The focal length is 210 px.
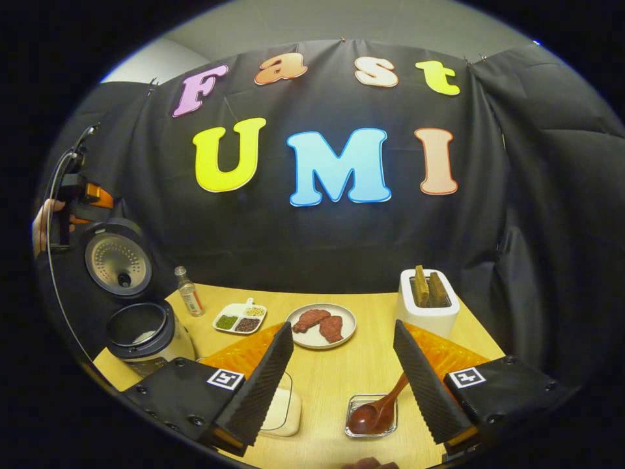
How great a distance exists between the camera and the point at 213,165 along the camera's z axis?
2.411 ft

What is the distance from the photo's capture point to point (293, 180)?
72.7cm

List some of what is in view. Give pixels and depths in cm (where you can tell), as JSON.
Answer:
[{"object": "wire chopstick holder", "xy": [355, 430]}, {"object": "divided condiment dish", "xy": [240, 320], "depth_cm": 56.5}, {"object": "white toaster", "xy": [429, 306], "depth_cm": 36.6}, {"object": "small bottle", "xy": [188, 299], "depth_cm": 58.2}, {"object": "rice cooker", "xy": [142, 329]}, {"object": "white rice container", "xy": [286, 410]}]

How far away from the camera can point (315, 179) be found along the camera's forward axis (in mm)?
717

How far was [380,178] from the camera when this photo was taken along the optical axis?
0.682 m

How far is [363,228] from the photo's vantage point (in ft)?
2.396

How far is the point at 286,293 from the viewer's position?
2.469 ft

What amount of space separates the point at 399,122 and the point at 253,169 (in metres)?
0.573

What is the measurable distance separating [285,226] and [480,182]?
0.791m

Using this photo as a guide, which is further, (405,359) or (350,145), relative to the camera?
(350,145)

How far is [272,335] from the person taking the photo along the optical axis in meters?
0.117

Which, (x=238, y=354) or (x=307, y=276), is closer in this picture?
(x=238, y=354)

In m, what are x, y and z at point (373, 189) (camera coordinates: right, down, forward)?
(0.208, -0.180, 0.693)

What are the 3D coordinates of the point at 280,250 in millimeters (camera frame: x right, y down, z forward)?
(-123, 68, 788)

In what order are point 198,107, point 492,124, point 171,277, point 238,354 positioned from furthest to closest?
point 171,277, point 198,107, point 492,124, point 238,354

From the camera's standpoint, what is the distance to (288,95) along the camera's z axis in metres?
0.648

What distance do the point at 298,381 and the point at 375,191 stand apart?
68.0cm

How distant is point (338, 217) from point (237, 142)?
20.56 inches
